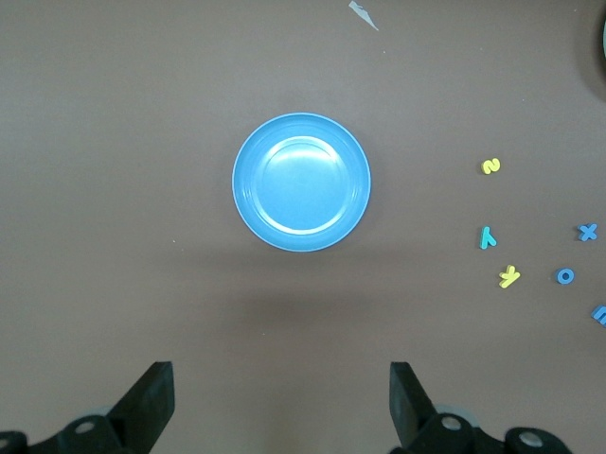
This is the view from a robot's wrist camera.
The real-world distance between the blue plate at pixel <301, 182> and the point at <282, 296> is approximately 7.1 inches.
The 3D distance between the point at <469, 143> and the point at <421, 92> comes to 4.0 inches.
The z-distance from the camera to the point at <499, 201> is 21.7 inches.
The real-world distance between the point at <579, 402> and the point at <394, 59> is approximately 24.7 inches.
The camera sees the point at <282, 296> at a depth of 22.6 inches.
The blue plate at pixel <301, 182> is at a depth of 21.2 inches.
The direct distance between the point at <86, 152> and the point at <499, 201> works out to 24.5 inches.
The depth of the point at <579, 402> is 23.7 inches.
